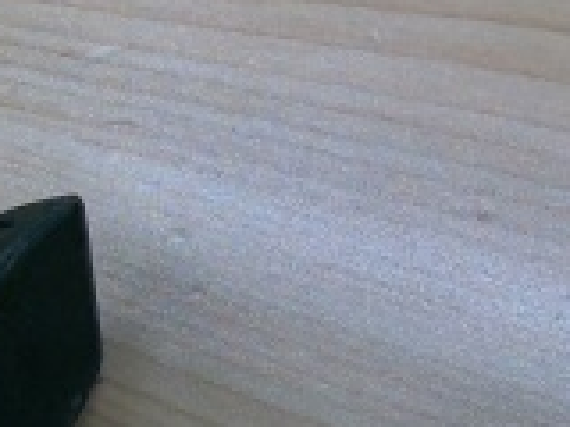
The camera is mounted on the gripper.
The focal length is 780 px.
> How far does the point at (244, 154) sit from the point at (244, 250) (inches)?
0.6 inches.
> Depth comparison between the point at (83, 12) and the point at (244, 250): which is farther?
The point at (83, 12).
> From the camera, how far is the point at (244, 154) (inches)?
4.5 inches.
